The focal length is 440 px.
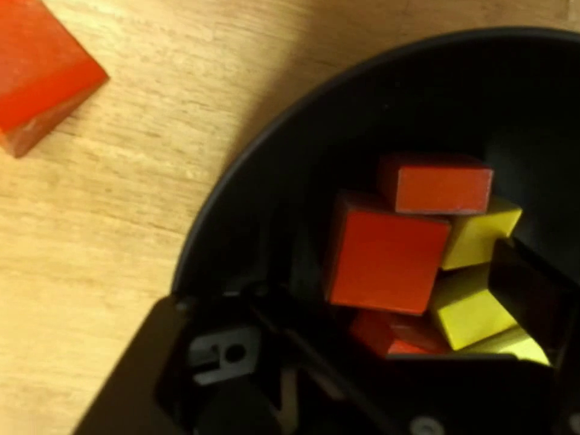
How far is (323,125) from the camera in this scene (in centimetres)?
14.2

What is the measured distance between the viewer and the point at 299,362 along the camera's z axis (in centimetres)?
8.9

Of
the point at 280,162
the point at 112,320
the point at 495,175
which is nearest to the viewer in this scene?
the point at 280,162

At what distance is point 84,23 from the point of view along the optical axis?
15.5cm

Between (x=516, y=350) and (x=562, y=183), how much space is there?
0.064 m

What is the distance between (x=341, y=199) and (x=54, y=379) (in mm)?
146

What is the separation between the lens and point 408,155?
0.502 ft

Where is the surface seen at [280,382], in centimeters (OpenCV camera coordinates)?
(-0.2, 3.8, 10.2)

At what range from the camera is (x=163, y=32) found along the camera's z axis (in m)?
0.157

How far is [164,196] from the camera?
0.574 feet

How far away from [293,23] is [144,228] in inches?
3.77

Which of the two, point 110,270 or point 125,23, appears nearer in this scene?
point 125,23

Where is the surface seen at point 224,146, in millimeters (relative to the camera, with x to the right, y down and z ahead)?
(-25, -27, 170)

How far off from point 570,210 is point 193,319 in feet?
0.474

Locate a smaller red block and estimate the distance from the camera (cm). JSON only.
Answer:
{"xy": [443, 188], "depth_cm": 14.1}

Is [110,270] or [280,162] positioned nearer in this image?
[280,162]

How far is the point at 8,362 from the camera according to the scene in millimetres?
192

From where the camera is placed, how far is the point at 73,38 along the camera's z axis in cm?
15.3
